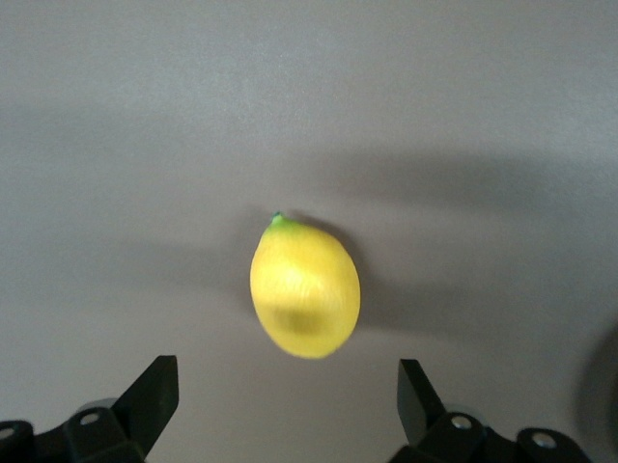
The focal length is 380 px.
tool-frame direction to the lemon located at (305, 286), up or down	up
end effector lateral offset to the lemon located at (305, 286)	7 millimetres to the right
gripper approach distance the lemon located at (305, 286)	41 millimetres
